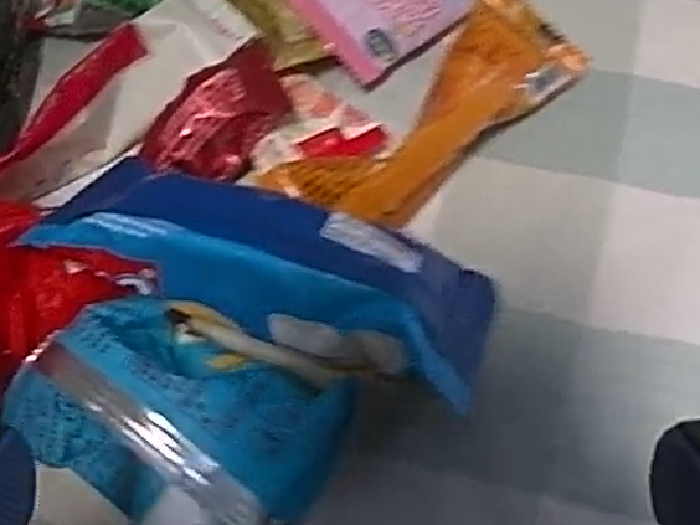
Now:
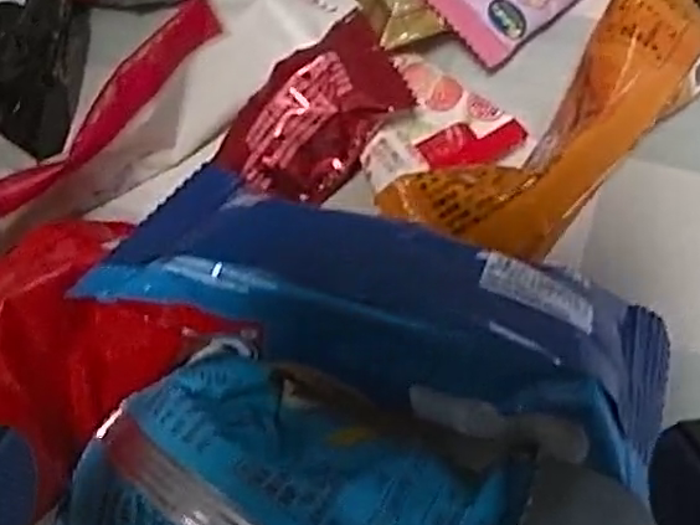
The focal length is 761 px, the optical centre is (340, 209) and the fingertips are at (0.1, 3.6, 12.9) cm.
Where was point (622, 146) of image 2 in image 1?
[460, 142]
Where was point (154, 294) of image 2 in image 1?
[76, 241]
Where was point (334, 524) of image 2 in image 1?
[201, 407]
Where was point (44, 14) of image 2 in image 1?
[2, 38]
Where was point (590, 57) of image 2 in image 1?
[442, 73]
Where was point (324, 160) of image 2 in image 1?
[222, 156]
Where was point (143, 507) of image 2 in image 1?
[58, 403]
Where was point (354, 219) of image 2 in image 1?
[234, 187]
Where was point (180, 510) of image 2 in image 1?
[84, 396]
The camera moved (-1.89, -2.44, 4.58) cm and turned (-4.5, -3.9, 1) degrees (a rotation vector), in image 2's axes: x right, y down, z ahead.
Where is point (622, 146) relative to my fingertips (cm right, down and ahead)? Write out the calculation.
Match in image 1: (460, 142)
Lens distortion: too large to triangulate
Depth by eye ≈ 18.0 cm
Right of the camera ≈ 7.0 cm
Down from the camera ≈ -1.6 cm
Offset = (right, down, depth) − fingertips = (7.0, -1.6, 18.0) − (0.1, 3.6, 12.9) = (6.9, -5.2, 5.1) cm
If I closed now, would that point be between the fingertips? no
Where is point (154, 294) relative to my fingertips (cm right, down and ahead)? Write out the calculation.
Match in image 1: (76, 241)
Lens distortion: small
With the camera's turn undone = (76, 241) rotated by (4.5, 3.9, -1) degrees = (133, 185)
Shift in y = 185 − 294 = -109 px
Pixels from centre = 185 − 209 = -24 px
Depth = (focal length × move down − pixels from centre × move ahead) / shift = (761 × (-2.44) − (-24) × 4.58) / (-109) = (-1856.84 − (-109.92)) / (-109) = -1746.92 / (-109) = 16.0 cm
Right of the camera = (x − centre x) × depth / focal length = (154 − 340) × 16.0 / 761 = -3.9 cm
Down from the camera = (y − centre y) × depth / focal length = (294 − 209) × 16.0 / 761 = 1.8 cm
Offset = (right, down, depth) − fingertips = (-3.9, 1.8, 16.0) − (0.1, 3.6, 12.9) = (-4.0, -1.8, 3.1) cm
If I closed now, would that point be between the fingertips? no
